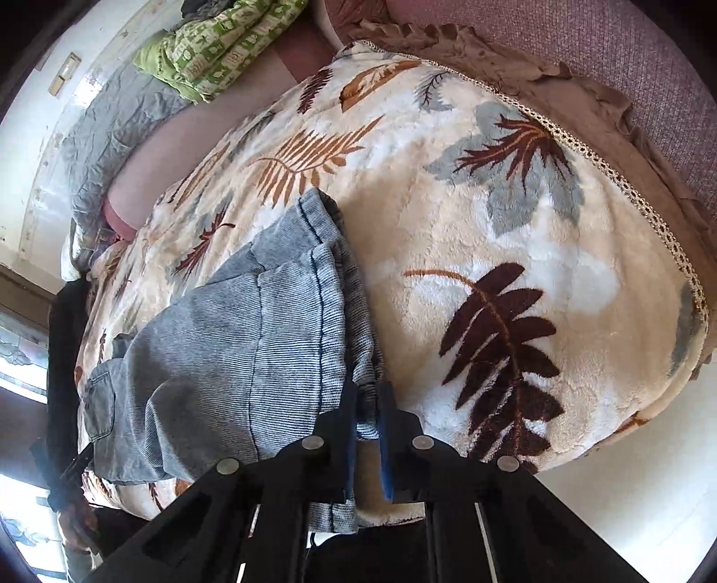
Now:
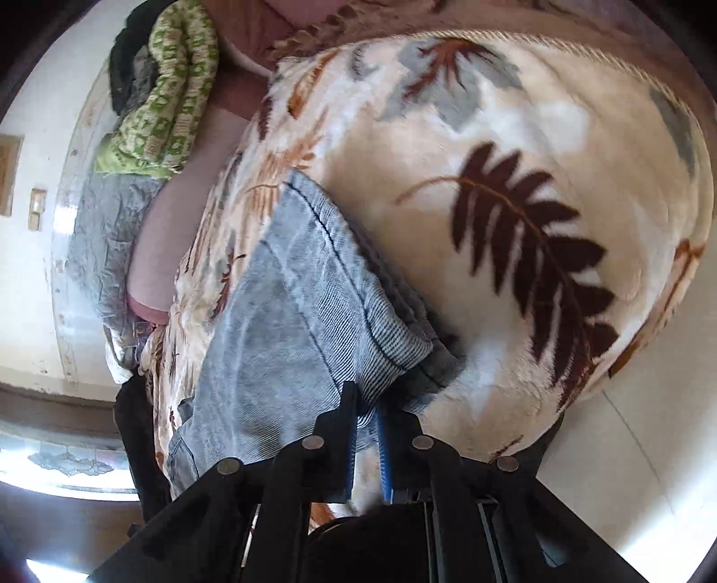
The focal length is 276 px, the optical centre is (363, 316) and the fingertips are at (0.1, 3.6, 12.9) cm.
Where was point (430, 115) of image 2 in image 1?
[479, 201]
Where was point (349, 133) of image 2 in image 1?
[390, 163]
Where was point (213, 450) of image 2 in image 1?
[134, 402]
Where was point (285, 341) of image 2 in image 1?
[238, 349]
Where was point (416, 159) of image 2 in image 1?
[444, 240]
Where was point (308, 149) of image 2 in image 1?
[341, 152]
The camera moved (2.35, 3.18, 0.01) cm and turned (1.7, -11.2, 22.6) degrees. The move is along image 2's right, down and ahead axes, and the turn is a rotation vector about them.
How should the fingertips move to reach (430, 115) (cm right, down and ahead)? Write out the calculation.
In image 1: (479, 201)
Lens distortion: too large to triangulate
Depth ≈ 13.5 cm
Right of the camera ≈ 4.2 cm
Down from the camera ≈ -12.5 cm
From the fingertips = (right, down, depth) - fingertips = (4.2, -12.5, 13.5) - (0.1, 3.6, 12.9) = (4.1, -16.1, 0.6) cm
Between the fingers? no
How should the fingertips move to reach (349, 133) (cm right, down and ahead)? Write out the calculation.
In image 1: (390, 163)
Lens distortion: noticeable, but triangulation still works here
Without the rotation = (390, 163) rotated by (-1.7, 11.2, -22.6) degrees = (383, 162)
Parallax in x = 383 - 349 = 34 px
Pixels from centre = 383 - 363 = 20 px
Depth = (focal length * move right - pixels from centre * move ahead) / parallax = (276 * 2.35 - 20 * 0.01) / 34 = (648.6 - 0.2) / 34 = 648.4 / 34 = 19.1 cm
Right of the camera ≈ -1.2 cm
Down from the camera ≈ -15.0 cm
From the fingertips = (right, down, depth) - fingertips = (-1.2, -15.0, 19.1) - (0.1, 3.6, 12.9) = (-1.3, -18.6, 6.2) cm
Between the fingers? no
